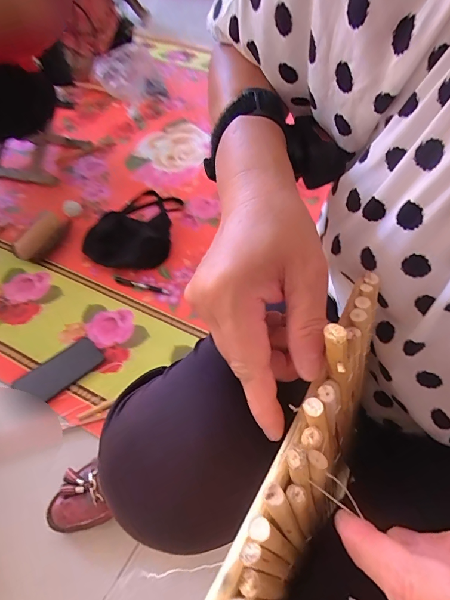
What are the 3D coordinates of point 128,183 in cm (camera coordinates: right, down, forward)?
(-29.1, -34.8, 104.6)

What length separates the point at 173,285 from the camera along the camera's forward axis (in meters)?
0.841

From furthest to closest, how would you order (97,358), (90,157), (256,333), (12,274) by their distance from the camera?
(90,157), (12,274), (97,358), (256,333)

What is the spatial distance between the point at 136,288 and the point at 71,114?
724mm

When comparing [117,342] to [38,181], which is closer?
[117,342]

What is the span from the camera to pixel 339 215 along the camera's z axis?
26.2 cm

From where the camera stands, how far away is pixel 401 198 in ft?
0.668

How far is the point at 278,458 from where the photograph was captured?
0.173 m

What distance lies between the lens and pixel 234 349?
0.173m

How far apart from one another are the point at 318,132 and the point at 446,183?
5.10 inches

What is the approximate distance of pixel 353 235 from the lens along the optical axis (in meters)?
0.239

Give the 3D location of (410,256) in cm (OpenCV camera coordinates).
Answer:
(11.0, -2.6, 20.6)

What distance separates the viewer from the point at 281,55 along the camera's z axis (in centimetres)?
23.9

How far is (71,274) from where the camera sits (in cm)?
85.3

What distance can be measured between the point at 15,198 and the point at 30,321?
1.391ft

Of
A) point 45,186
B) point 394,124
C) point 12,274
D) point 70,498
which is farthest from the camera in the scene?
point 45,186

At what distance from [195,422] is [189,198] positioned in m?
0.909

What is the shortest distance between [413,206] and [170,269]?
71.7 centimetres

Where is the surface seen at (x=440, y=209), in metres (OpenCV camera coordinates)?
(0.112, -0.047, 0.181)

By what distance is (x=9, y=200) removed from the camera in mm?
959

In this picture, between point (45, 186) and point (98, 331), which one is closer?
point (98, 331)

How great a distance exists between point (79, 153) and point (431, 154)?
1.185 metres

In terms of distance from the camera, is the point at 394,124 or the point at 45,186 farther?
the point at 45,186
